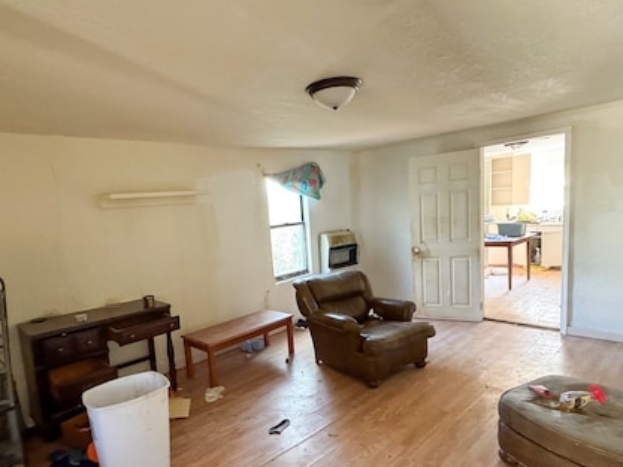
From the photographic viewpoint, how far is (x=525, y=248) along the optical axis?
8010 millimetres

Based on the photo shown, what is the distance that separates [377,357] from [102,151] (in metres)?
2.96

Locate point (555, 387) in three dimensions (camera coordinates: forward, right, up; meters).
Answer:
(2.35, 1.39, -0.91)

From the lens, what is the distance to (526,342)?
4.18m

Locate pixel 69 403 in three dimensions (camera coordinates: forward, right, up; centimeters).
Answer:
(260, -179, -125)

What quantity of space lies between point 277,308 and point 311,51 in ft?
11.3

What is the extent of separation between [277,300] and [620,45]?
3747 millimetres

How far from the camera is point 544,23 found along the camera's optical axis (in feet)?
6.66

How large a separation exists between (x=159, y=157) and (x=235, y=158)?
92 centimetres

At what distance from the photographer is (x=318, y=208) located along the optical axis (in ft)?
18.0

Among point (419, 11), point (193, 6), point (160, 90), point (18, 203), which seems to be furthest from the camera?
point (18, 203)

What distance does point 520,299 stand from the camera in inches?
230

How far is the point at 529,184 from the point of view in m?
8.42

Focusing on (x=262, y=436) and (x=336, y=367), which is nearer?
(x=262, y=436)

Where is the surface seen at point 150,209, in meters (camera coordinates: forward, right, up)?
(3.67, -1.58, 0.22)

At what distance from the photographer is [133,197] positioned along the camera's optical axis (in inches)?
136

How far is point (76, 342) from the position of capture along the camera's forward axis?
2.74 meters

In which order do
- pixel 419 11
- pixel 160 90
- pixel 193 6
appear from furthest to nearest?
pixel 160 90 > pixel 419 11 > pixel 193 6

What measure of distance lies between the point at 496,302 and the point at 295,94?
4.55 meters

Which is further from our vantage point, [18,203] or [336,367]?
[336,367]

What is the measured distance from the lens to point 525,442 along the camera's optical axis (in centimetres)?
210

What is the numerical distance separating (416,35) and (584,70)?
156 centimetres
